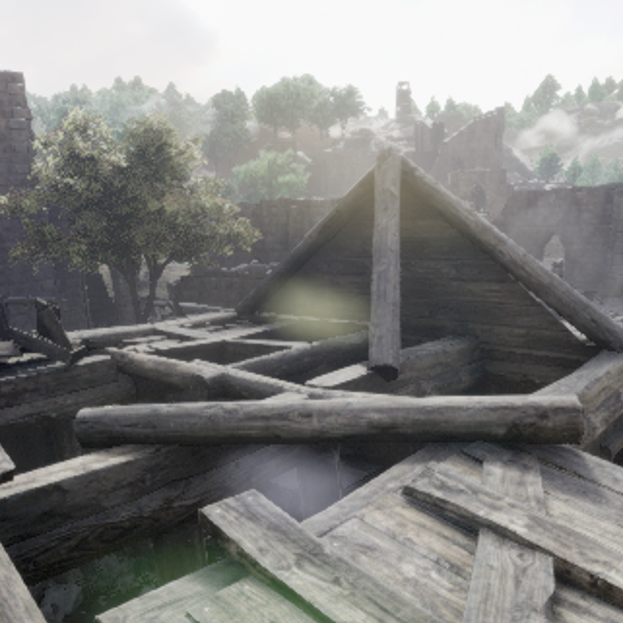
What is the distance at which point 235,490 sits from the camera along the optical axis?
6620 millimetres

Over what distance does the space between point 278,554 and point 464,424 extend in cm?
258

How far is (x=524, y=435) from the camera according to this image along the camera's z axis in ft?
18.3

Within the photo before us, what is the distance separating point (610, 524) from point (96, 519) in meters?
4.29

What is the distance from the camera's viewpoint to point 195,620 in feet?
10.4

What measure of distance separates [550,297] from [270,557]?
7.68 meters

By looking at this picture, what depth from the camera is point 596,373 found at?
842 cm

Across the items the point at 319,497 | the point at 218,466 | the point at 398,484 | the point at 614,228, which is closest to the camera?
the point at 398,484

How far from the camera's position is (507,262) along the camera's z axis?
10.3 meters

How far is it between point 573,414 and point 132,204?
16.9 meters

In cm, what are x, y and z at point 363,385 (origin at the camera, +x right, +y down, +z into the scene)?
(72, 105, 849)

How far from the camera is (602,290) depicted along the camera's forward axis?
4147cm

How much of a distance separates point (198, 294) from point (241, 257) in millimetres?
12227

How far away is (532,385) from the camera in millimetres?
10434

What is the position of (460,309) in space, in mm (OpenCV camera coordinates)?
(2658, 24, 11152)

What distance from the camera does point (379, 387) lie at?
876cm

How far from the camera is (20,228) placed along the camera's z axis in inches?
1002

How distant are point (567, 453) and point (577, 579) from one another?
6.56ft

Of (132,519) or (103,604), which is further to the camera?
(103,604)

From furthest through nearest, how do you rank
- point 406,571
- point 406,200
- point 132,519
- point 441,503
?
point 406,200, point 132,519, point 441,503, point 406,571

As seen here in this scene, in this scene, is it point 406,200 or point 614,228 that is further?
point 614,228

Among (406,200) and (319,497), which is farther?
(406,200)

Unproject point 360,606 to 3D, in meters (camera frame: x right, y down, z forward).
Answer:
(0.27, 1.66, 3.30)
